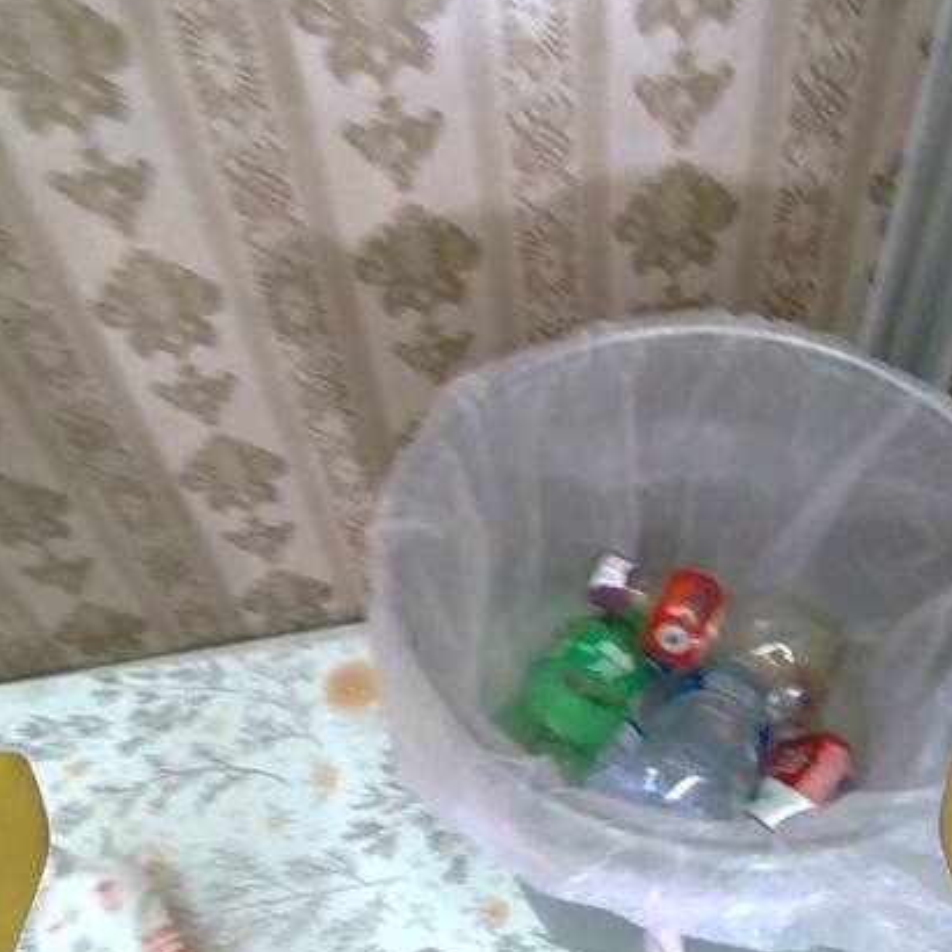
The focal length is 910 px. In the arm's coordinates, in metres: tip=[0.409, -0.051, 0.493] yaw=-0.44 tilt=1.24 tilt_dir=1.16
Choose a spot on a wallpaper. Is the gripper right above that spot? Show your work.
Wallpaper: pixel (82, 238)
Where the gripper would land: below the picture
Offset right in the picture ≈ -0.213 m
Offset up in the picture ≈ 0.358 m
Picture right, in the arm's axes = (cos(yaw), sin(yaw)) = (cos(-0.44), sin(-0.44)) = (0.905, -0.426)
Picture up, in the arm's axes = (-sin(yaw), cos(yaw)) = (0.426, 0.905)
Move = offset right × picture right + offset up × picture up = -0.213 × (0.905, -0.426) + 0.358 × (0.426, 0.905) = (-0.040, 0.415) m
Target = tip + move = (0.409, -0.051) + (-0.040, 0.415) = (0.369, 0.364) m
Length of the move = √((-0.040)² + 0.415²) = 0.417 m
Lined up (within 0.02 m)? 0.417 ≥ 0.02, so no
